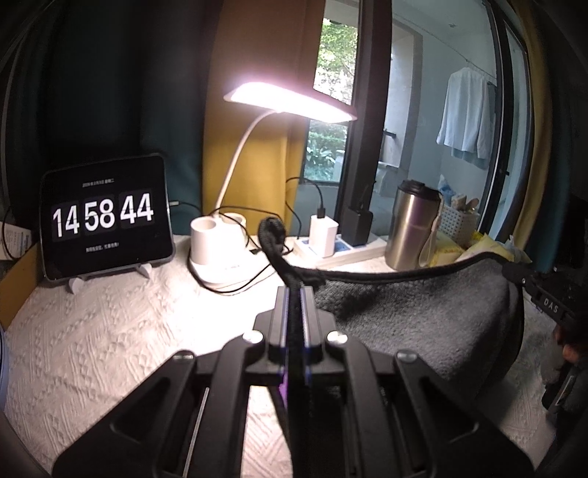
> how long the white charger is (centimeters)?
Around 6.7 centimeters.
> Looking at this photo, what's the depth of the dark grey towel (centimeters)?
Around 11.2 centimeters.
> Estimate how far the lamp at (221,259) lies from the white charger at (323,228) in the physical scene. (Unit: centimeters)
Around 16.8 centimeters.
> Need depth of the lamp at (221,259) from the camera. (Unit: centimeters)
Around 33.6 centimeters.
